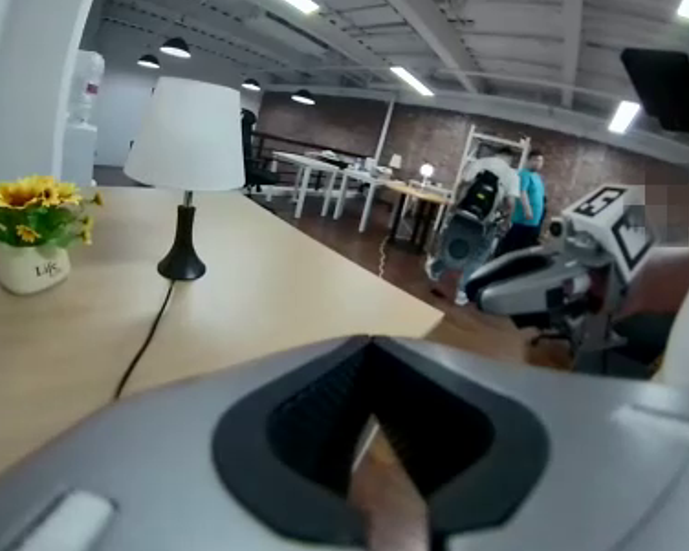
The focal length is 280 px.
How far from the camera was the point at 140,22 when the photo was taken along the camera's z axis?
123.45 inches

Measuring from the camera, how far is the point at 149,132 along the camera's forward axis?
1.118 ft

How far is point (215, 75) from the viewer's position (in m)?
4.261

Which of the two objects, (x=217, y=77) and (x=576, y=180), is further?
(x=217, y=77)

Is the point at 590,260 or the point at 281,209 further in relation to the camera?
the point at 281,209

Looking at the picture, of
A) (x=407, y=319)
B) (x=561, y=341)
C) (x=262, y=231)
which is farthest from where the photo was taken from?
(x=561, y=341)

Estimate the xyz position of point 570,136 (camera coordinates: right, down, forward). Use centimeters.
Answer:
(374.5, -204.3, 332.3)

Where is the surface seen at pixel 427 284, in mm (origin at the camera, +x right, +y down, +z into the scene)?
(834, 110, 2761)

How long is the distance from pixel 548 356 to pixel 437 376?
100.13 inches

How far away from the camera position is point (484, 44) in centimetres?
263.3

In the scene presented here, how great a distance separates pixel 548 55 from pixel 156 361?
4449 millimetres

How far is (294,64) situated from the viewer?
4.000 m

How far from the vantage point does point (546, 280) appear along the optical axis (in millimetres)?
223

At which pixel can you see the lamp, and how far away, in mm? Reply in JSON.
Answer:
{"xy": [185, 138], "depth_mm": 356}

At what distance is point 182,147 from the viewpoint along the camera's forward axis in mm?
358

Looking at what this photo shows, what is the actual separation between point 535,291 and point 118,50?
23.217 ft

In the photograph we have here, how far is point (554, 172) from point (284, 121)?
5.086 meters

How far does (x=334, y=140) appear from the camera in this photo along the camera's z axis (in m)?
4.719
